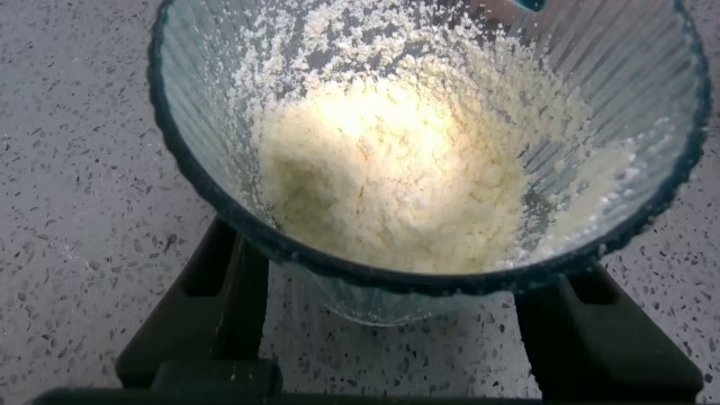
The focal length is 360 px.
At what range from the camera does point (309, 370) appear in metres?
0.135

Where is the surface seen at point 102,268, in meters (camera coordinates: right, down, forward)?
(-0.106, 0.028, 0.152)

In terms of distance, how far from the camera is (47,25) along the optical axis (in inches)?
8.44

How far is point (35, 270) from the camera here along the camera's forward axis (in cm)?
15.2

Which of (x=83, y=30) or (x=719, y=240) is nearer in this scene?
(x=719, y=240)

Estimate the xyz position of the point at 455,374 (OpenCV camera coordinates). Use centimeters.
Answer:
(3.8, 6.4, 13.4)

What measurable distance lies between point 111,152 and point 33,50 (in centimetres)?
9.5

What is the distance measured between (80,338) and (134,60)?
0.147m

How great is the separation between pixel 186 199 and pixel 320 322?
8.3cm

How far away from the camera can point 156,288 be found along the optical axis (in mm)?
149

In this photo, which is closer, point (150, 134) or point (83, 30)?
point (150, 134)

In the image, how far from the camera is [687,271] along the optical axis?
0.488 feet

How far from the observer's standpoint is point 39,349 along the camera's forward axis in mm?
139

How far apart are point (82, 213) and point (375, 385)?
0.485 ft

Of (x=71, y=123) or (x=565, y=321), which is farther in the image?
(x=71, y=123)

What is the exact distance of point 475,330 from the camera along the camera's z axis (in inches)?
5.53

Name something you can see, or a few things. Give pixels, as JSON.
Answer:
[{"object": "powder", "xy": [393, 169]}, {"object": "cup", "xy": [636, 107]}]

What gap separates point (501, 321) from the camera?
0.142m
